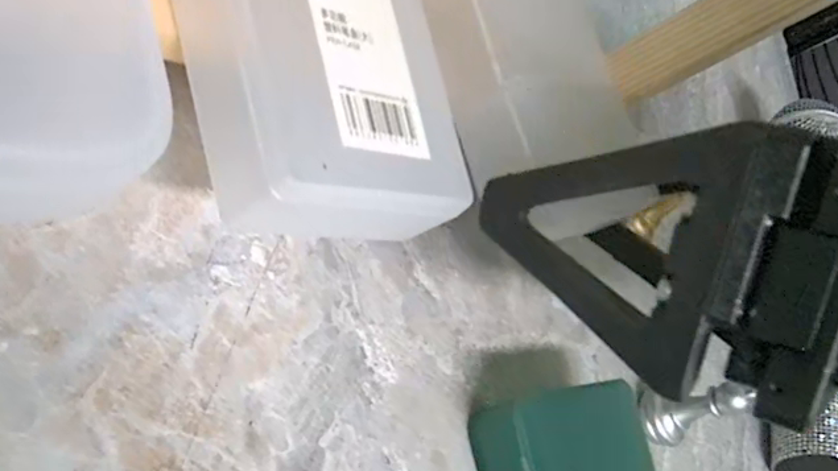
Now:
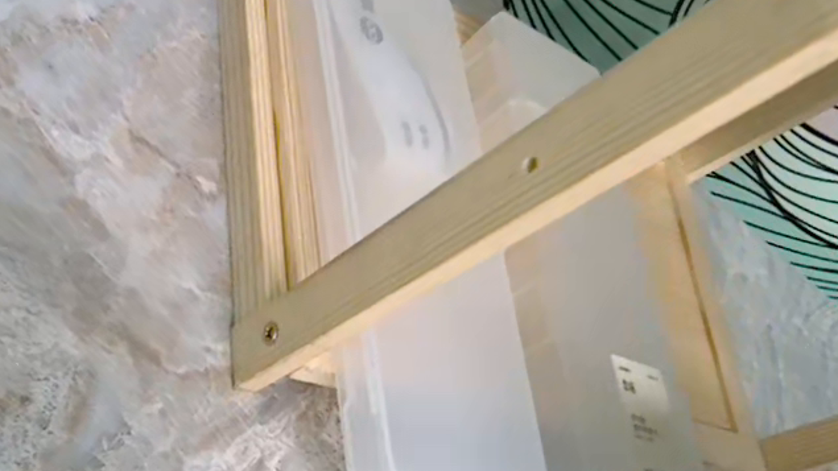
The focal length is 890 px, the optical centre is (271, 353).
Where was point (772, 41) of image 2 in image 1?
out of view
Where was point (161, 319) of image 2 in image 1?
out of view
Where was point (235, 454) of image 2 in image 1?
out of view
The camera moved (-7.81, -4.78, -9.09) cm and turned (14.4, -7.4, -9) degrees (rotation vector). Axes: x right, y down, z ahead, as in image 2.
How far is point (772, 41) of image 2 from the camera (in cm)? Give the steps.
Same point in image 1: out of view, so can't triangulate
Depth ≈ 15.3 cm
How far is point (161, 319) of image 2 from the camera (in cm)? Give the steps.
Same point in image 1: out of view, so can't triangulate
Depth ≈ 26.7 cm
